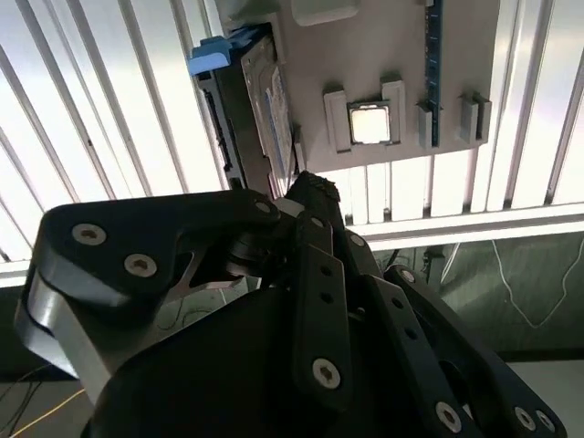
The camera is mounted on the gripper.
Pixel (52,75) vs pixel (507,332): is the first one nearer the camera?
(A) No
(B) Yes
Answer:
B
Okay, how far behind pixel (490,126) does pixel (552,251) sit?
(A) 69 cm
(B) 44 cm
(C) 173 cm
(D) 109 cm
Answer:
D
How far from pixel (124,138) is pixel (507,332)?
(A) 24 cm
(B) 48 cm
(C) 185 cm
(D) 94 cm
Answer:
C
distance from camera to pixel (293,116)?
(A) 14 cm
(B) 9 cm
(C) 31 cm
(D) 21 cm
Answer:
C
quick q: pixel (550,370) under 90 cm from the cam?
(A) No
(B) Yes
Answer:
A
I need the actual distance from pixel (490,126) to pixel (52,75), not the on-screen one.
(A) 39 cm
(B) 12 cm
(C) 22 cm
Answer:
A
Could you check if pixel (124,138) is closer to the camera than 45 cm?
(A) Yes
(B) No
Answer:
A
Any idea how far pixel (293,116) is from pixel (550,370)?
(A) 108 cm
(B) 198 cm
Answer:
B
